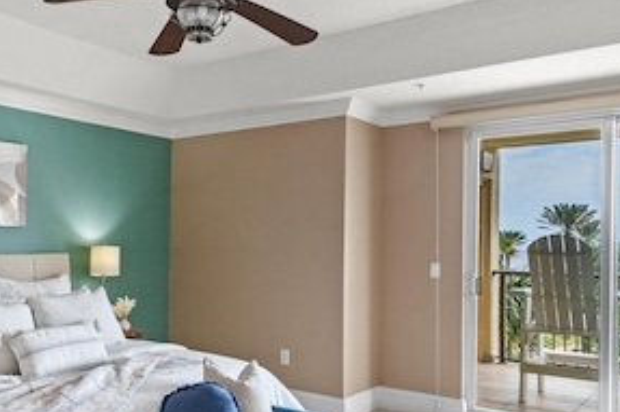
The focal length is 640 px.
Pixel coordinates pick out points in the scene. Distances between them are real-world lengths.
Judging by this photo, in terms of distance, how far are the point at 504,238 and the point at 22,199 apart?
370 cm

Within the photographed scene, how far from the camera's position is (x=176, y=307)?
5.84 metres

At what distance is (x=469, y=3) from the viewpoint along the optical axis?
4.19m

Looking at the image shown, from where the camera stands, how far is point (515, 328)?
209 inches

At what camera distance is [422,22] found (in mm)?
4358

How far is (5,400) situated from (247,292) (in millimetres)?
2949

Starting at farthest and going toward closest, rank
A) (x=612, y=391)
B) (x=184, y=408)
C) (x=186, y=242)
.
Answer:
(x=186, y=242), (x=612, y=391), (x=184, y=408)

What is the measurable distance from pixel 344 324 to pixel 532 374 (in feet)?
4.83

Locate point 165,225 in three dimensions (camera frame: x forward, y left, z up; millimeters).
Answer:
(5900, 1371, -186)

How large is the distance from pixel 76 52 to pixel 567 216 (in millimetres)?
3711

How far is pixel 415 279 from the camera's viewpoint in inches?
212

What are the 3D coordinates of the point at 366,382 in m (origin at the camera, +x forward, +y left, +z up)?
(5.31, -0.43, -1.45)

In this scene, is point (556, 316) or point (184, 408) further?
point (556, 316)

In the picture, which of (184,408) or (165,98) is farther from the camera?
(165,98)

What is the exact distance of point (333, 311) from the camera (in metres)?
5.06

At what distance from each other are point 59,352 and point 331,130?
2776 mm

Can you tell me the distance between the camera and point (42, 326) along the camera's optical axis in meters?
3.66

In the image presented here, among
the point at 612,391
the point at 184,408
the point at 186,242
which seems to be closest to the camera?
the point at 184,408

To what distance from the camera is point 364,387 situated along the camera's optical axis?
208 inches

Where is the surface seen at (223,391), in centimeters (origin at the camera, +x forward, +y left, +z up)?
(286, 40, -85)

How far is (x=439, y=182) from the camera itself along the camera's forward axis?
5352 mm

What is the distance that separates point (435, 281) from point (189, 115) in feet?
8.10
